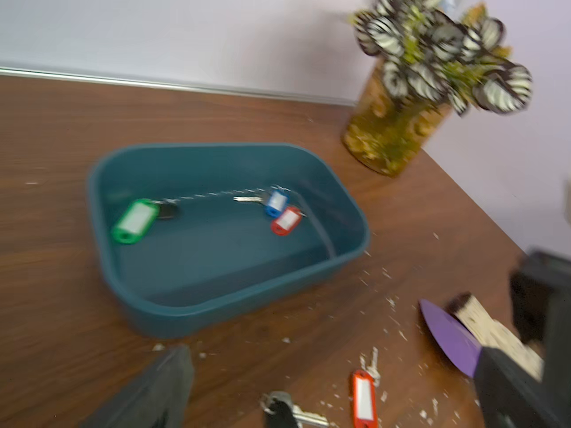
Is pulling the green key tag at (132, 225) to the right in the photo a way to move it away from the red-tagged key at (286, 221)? no
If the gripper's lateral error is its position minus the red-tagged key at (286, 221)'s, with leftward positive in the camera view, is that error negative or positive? negative
